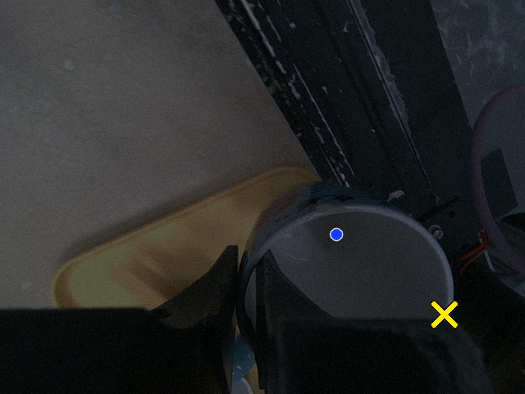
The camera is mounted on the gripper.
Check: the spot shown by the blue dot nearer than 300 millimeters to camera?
yes
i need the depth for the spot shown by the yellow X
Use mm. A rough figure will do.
126 millimeters
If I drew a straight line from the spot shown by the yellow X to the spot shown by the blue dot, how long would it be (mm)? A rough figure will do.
90 millimeters
